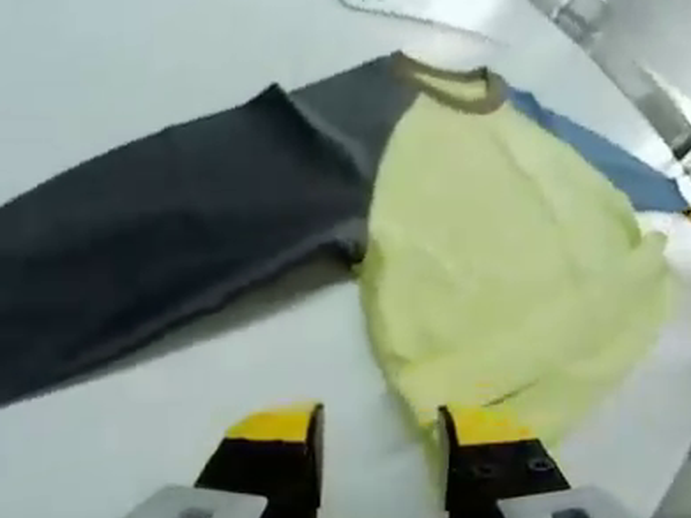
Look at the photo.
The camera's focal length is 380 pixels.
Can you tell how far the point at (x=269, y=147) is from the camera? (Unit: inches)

Roughly 8.3 inches

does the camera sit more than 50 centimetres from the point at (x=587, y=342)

No

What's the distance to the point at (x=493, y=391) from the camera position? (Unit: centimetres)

Roughly 17.3 centimetres

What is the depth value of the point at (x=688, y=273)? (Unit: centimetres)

Roughly 33.0 centimetres

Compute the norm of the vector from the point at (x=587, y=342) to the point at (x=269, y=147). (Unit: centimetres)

Roughly 24.2 centimetres

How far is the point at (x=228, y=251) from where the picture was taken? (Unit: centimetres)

Roughly 17.1 centimetres

